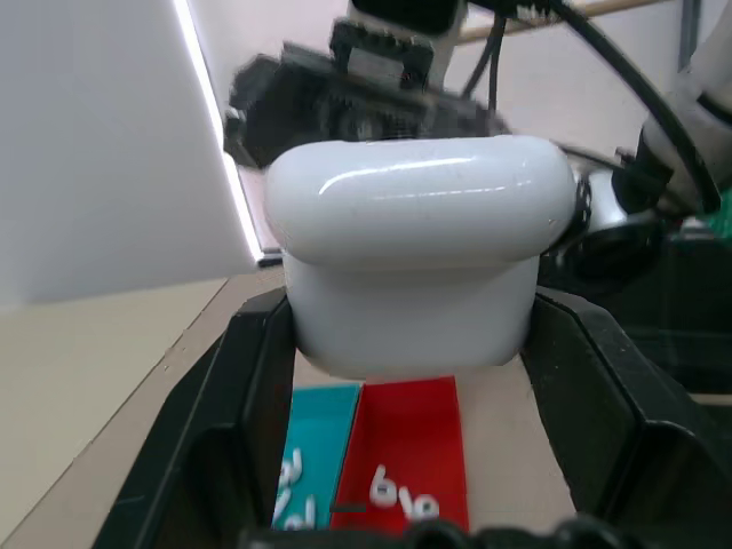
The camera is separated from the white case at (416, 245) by 7.2 cm.
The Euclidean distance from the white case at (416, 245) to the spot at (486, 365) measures 3.5 cm.
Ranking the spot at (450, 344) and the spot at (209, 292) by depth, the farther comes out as the spot at (209, 292).
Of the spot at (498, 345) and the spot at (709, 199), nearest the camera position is the spot at (498, 345).
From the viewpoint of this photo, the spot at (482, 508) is 24.7 cm away.
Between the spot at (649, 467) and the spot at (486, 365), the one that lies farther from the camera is the spot at (486, 365).
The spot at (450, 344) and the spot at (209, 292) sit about 60.8 cm from each other.
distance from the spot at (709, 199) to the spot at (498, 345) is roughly 24.3 cm
